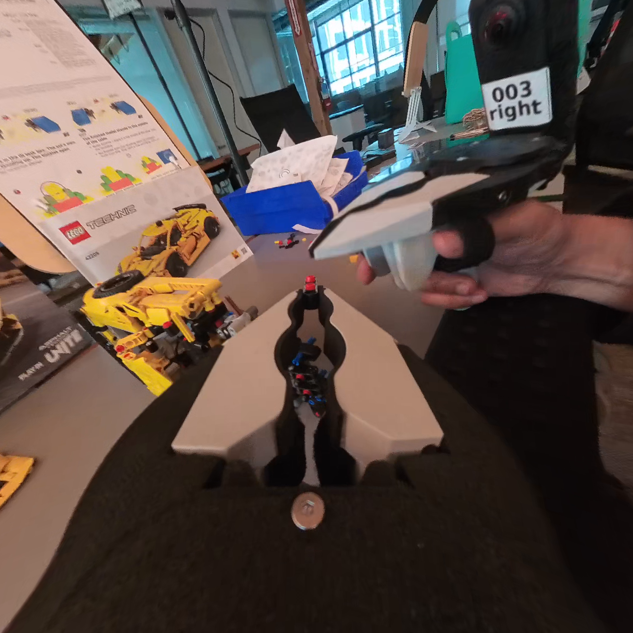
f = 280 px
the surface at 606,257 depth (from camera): 195mm
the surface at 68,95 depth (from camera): 448mm
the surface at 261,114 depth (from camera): 1326mm
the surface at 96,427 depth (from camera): 298mm
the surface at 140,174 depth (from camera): 494mm
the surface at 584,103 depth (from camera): 931mm
